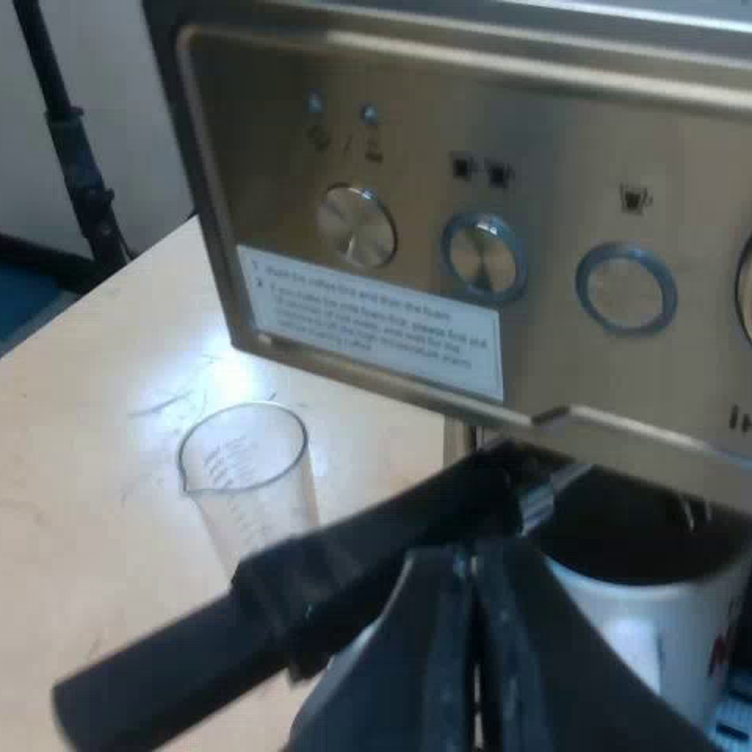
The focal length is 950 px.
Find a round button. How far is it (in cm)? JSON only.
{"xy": [353, 218], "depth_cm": 20.3}
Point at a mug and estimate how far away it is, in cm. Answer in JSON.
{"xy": [657, 575], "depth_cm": 28.3}
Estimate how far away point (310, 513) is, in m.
0.408
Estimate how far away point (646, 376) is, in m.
0.192
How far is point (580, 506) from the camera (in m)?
0.293
